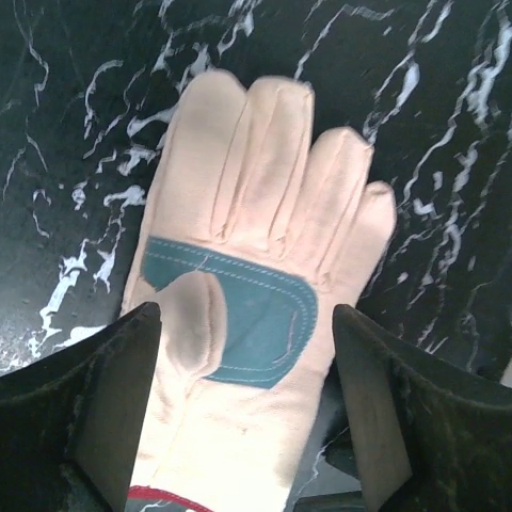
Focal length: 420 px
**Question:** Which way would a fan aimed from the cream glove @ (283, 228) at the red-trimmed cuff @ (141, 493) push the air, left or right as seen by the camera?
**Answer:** Left

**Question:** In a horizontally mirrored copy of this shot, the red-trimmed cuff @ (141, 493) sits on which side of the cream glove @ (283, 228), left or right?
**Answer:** Right

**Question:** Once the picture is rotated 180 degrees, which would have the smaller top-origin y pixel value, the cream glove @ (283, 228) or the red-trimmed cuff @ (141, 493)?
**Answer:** The red-trimmed cuff

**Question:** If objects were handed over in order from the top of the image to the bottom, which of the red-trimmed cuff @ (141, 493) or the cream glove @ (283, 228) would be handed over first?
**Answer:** The cream glove

